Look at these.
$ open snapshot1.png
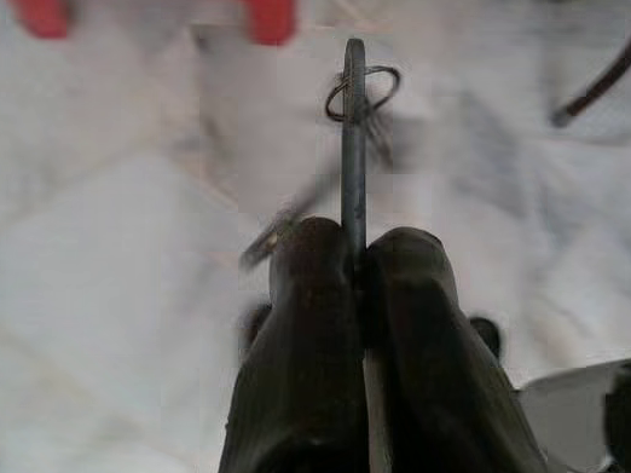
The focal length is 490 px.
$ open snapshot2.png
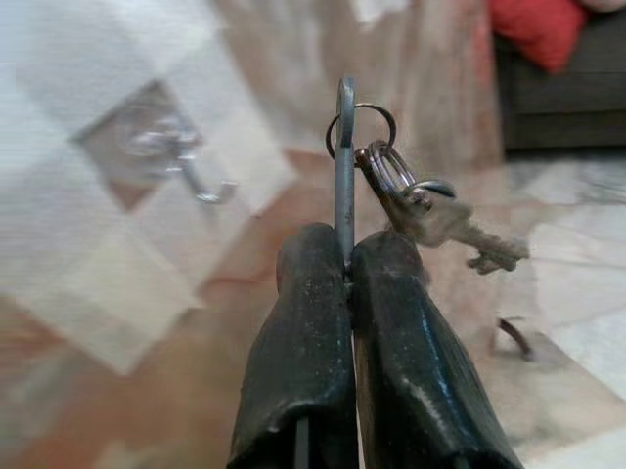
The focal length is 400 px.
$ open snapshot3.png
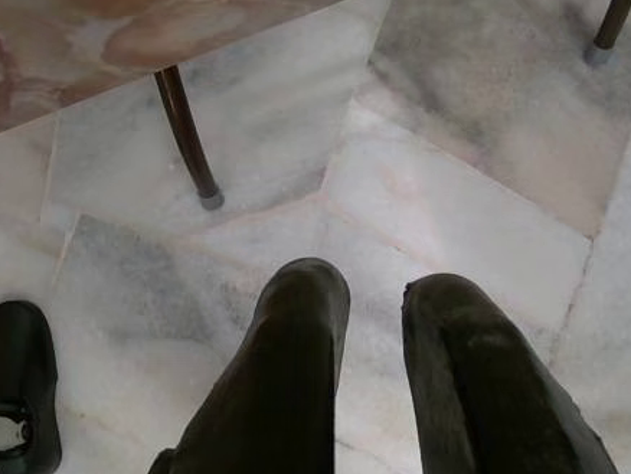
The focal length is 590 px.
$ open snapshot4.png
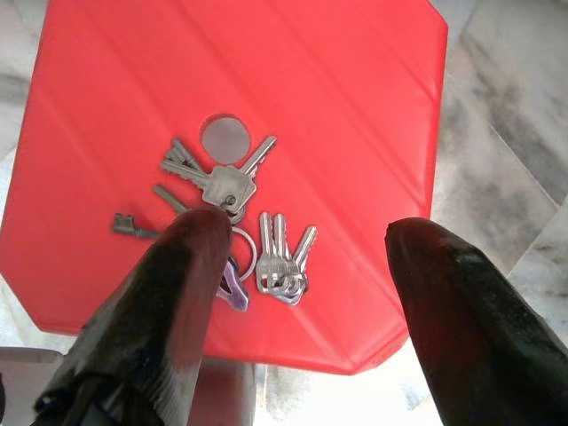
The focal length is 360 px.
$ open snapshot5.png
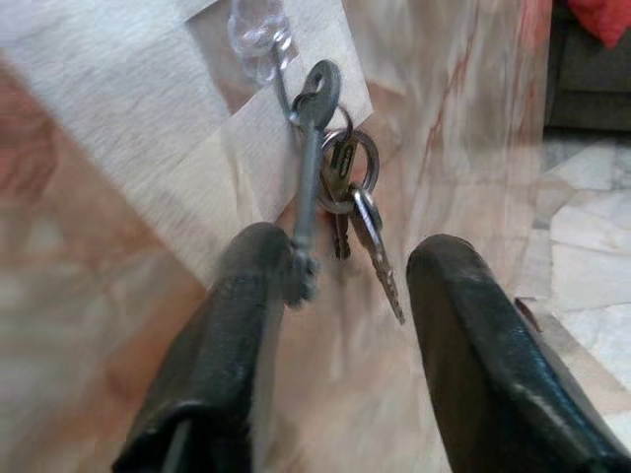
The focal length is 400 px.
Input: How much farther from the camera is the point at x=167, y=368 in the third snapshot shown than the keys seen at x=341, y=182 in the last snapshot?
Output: 50.1 cm
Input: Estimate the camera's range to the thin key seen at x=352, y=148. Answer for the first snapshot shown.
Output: 10.3 cm
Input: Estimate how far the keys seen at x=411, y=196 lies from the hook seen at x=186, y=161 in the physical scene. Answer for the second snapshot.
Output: 7.2 cm
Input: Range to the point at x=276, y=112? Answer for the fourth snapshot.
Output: 21.0 cm
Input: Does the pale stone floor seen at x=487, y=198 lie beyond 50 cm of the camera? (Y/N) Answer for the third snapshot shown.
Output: Y
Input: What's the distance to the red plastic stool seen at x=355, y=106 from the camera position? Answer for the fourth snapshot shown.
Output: 21.1 cm
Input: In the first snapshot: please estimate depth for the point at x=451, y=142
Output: 68.4 cm
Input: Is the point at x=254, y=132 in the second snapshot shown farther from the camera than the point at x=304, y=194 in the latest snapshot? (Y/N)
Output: Y
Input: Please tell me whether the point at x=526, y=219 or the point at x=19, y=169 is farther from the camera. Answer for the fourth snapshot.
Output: The point at x=526, y=219
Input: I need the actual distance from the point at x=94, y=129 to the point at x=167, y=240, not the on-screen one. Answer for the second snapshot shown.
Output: 3.7 cm
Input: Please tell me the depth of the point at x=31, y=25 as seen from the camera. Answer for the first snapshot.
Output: 59.4 cm
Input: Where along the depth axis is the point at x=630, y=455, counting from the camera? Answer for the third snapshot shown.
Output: 63.7 cm
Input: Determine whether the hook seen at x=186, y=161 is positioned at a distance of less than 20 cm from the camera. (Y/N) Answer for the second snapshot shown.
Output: Y
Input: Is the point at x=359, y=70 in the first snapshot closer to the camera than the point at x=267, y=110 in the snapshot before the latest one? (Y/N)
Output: Y
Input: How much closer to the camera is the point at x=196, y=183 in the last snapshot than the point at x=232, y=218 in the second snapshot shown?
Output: 4.6 cm
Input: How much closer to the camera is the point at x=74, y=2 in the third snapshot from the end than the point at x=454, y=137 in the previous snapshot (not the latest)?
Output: 36.1 cm
